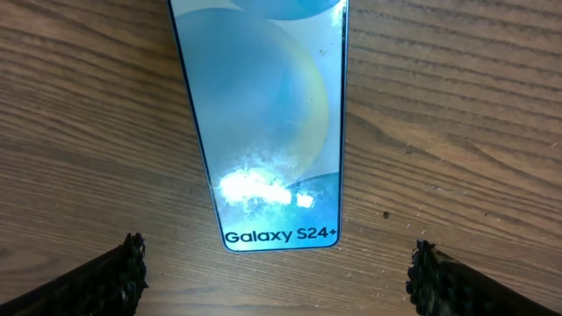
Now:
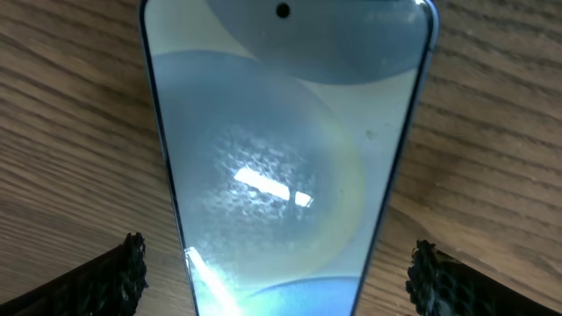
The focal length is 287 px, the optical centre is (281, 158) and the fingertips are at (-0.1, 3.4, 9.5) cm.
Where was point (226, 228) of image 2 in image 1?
[236, 144]
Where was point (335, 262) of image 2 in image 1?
[319, 163]
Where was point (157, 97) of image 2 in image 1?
[181, 53]
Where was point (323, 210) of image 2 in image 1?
[302, 117]
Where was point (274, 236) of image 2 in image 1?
[270, 145]
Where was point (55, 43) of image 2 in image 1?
[108, 21]
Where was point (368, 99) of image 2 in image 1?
[316, 26]
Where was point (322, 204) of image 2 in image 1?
[301, 113]
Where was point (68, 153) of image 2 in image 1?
[117, 104]
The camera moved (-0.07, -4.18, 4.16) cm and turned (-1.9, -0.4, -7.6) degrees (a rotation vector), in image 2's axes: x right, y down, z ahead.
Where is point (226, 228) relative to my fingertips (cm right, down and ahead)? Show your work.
Same point in image 1: (236, 144)
Lens distortion: small
Without the rotation = (236, 144) rotated by (1.9, 0.4, 7.6) degrees = (241, 129)
Shift in y = 129 - 228 = -99 px
Pixels from centre = 129 - 158 = -29 px
Depth = (focal length * move down - pixels from centre * move ahead) / shift = (287 * (-4.18) - (-29) * 4.16) / (-99) = (-1199.66 - (-120.64)) / (-99) = -1079.02 / (-99) = 10.9 cm
Right of the camera = (x - centre x) * depth / focal length = (226 - 281) * 10.9 / 287 = -2.1 cm
Down from the camera = (y - centre y) * depth / focal length = (228 - 158) * 10.9 / 287 = 2.7 cm
From the fingertips = (right, down, depth) - fingertips = (-2.1, 2.7, 10.9) - (-0.1, 3.4, 9.5) = (-2.0, -0.7, 1.4) cm
Between the fingers? no
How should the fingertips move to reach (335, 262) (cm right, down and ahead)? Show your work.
Same point in image 1: (319, 163)
Lens distortion: small
Without the rotation = (319, 163) rotated by (1.9, 0.4, 7.6) degrees = (321, 159)
Shift in y = 159 - 262 = -103 px
Pixels from centre = 159 - 158 = 1 px
Depth = (focal length * move down - pixels from centre * move ahead) / shift = (287 * (-4.18) - 1 * 4.16) / (-103) = (-1199.66 - 4.16) / (-103) = -1203.82 / (-103) = 11.7 cm
Right of the camera = (x - centre x) * depth / focal length = (335 - 281) * 11.7 / 287 = 2.2 cm
Down from the camera = (y - centre y) * depth / focal length = (262 - 158) * 11.7 / 287 = 4.2 cm
From the fingertips = (right, down, depth) - fingertips = (2.2, 4.2, 11.7) - (-0.1, 3.4, 9.5) = (2.3, 0.8, 2.2) cm
Between the fingers? no
